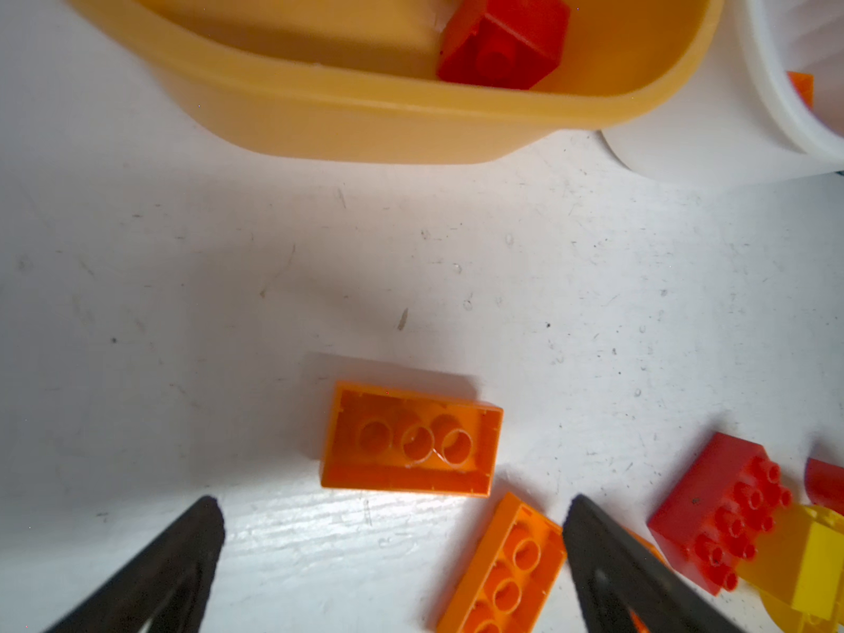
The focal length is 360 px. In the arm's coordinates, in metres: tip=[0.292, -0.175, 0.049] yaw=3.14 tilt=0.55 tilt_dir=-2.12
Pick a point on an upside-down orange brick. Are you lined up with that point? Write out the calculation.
Upside-down orange brick: at (410, 441)
Where the gripper would land: (362, 467)
Error right in the picture ≈ 0.019 m
Error up in the picture ≈ 0.006 m
Picture right, in the arm's axes = (cos(yaw), sin(yaw)) = (cos(3.14), sin(3.14)) = (-1.000, 0.002)
Picture up, in the arm's axes = (-sin(yaw), cos(yaw)) = (-0.002, -1.000)
Move = error right * picture right + error up * picture up = 0.019 * (-1.000, 0.002) + 0.006 * (-0.002, -1.000) = (-0.019, -0.006) m
Target = tip + move = (0.292, -0.175) + (-0.019, -0.006) = (0.273, -0.181) m
Distance to move = sqrt((-0.019)^2 + (-0.006)^2) = 0.01992 m
Lined up (within 0.02 m)? 0.01992 < 0.02, so yes
